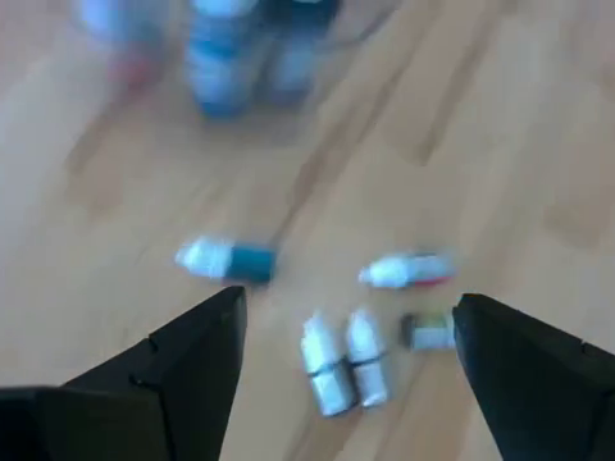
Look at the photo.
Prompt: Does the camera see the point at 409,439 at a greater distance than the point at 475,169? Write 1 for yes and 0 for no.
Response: 0

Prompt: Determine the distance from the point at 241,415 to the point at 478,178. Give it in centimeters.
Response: 19.4 cm

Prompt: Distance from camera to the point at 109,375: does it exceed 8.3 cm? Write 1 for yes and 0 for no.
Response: 0

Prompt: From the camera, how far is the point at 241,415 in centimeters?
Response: 20.4 cm

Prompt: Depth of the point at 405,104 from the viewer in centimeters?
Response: 25.9 cm

